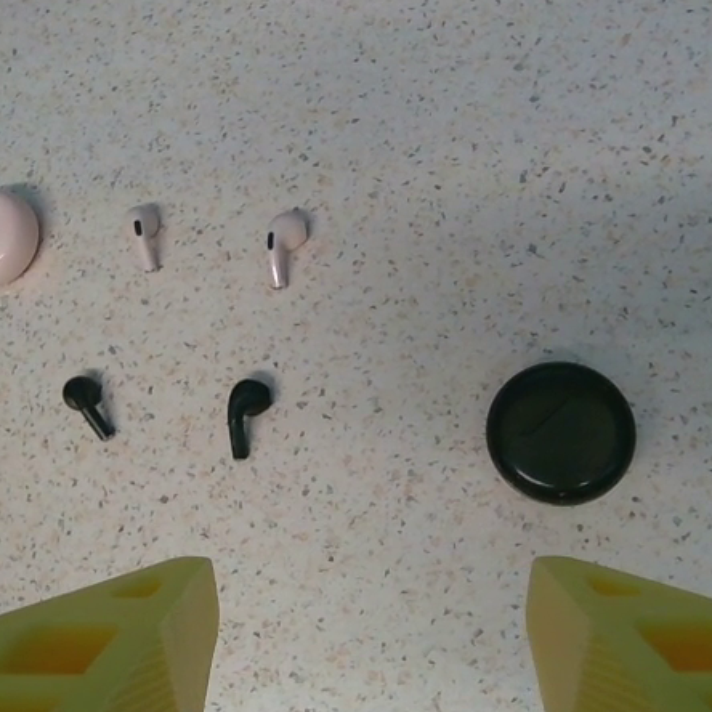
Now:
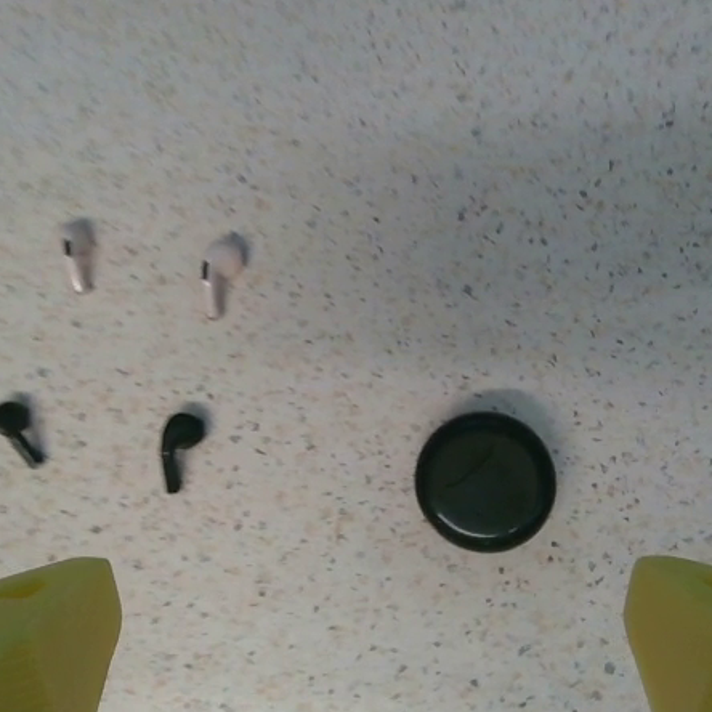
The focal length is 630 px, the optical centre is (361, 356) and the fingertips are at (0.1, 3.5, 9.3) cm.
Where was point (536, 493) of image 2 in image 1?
[614, 444]
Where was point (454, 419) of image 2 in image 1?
[524, 372]
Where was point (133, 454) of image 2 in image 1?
[201, 424]
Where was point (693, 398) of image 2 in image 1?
out of view
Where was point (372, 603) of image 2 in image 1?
[445, 566]
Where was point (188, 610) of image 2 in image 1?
[256, 577]
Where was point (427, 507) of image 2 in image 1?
[500, 461]
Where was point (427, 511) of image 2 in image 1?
[500, 466]
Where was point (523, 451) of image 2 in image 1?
[599, 401]
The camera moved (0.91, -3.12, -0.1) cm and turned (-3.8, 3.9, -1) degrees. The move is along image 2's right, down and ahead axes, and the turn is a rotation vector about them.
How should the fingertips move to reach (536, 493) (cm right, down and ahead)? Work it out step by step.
In image 1: (614, 444)
Lens distortion: small
Without the rotation = (614, 444) rotated by (3.8, -3.9, 1) degrees = (563, 404)
Shift in y = 404 − 493 = -89 px
Pixels from centre = 404 − 356 = 48 px
Depth = (focal length × move down − pixels from centre × move ahead) ÷ shift = (630 × (-3.12) − 48 × (-0.1)) ÷ (-89) = (-1965.6 − (-4.8)) ÷ (-89) = -1960.8 ÷ (-89) = 22.0 cm
Right of the camera = (x − centre x) × depth ÷ focal length = (536 − 361) × 22.0 ÷ 630 = 6.1 cm
Down from the camera = (y − centre y) × depth ÷ focal length = (493 − 356) × 22.0 ÷ 630 = 4.8 cm
From the fingertips = (right, down, depth) − fingertips = (6.1, 4.8, 22.0) − (0.1, 3.5, 9.3) = (6.0, 1.3, 12.7) cm
Would the fingertips close on that exact spot? no
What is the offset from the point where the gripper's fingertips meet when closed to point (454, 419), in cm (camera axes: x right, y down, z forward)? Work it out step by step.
In image 1: (524, 372)
Lens distortion: small
Without the rotation = (524, 372) rotated by (3.8, -3.9, 1) degrees = (479, 333)
Shift in y = 333 − 419 = -86 px
Pixels from centre = 333 − 356 = -23 px
Depth = (focal length × move down − pixels from centre × move ahead) ÷ shift = (630 × (-3.12) − (-23) × (-0.1)) ÷ (-86) = (-1965.6 − 2.3) ÷ (-86) = -1967.9 ÷ (-86) = 22.9 cm
Right of the camera = (x − centre x) × depth ÷ focal length = (454 − 361) × 22.9 ÷ 630 = 3.4 cm
Down from the camera = (y − centre y) × depth ÷ focal length = (419 − 356) × 22.9 ÷ 630 = 2.3 cm
From the fingertips = (right, down, depth) − fingertips = (3.4, 2.3, 22.9) − (0.1, 3.5, 9.3) = (3.3, -1.2, 13.6) cm
Would the fingertips close on that exact spot? no
